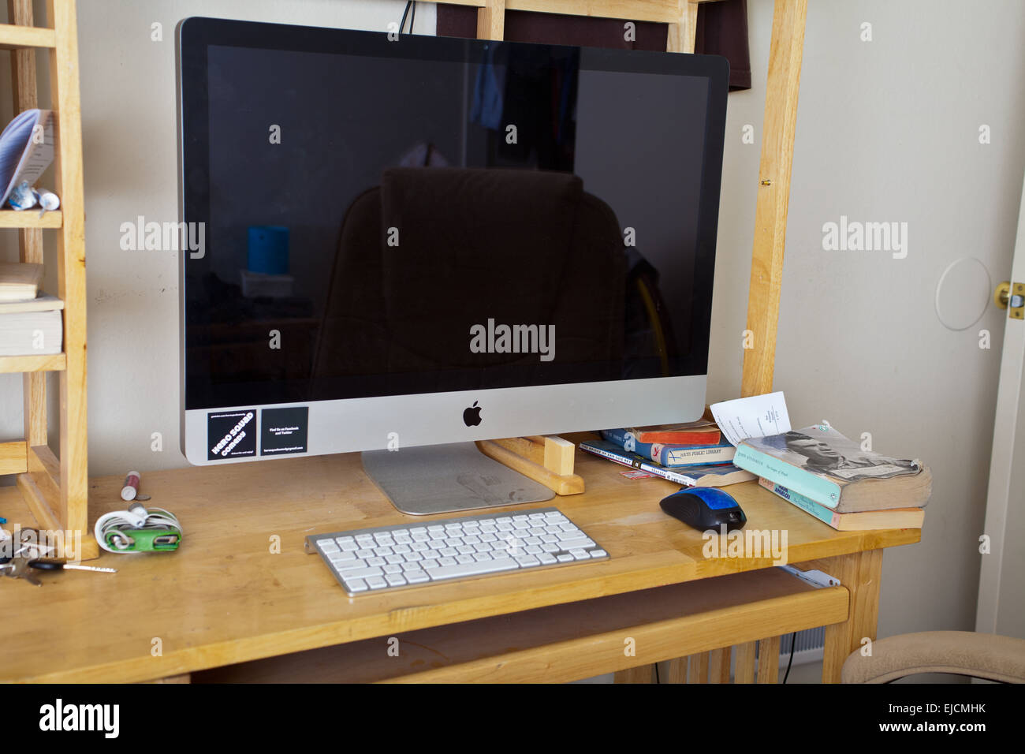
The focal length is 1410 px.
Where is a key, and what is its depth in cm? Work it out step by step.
Position in the image: (471, 569)
Edge pixels: (427, 573), (518, 563)
Size in the image = sqrt((518 - 427)^2 + (573 - 563)^2) = 92 px
True size: about 8.7 cm
Distance = focal length * true size / size in the image = 1410 * 8.7 / 92 = 133.3 cm
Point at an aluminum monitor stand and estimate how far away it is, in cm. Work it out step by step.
Position in the image: (448, 479)
Edge pixels: (364, 469), (554, 494)
Size in the image = sqrt((554 - 364)^2 + (494 - 469)^2) = 192 px
True size: about 21.7 cm
Distance = focal length * true size / size in the image = 1410 * 21.7 / 192 = 159.4 cm
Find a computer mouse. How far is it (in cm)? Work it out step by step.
Position in the image: (704, 509)
Edge pixels: (659, 502), (747, 516)
Size in the image = sqrt((747 - 659)^2 + (516 - 502)^2) = 89 px
True size: about 9.3 cm
Distance = focal length * true size / size in the image = 1410 * 9.3 / 89 = 147.3 cm
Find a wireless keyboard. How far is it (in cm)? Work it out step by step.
Position in the image: (451, 549)
Edge pixels: (307, 551), (590, 539)
Size in the image = sqrt((590 - 307)^2 + (551 - 539)^2) = 283 px
True size: about 27.9 cm
Distance = focal length * true size / size in the image = 1410 * 27.9 / 283 = 139.0 cm
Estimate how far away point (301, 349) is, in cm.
147.0
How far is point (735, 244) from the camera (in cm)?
201.3
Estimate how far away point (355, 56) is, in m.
1.443
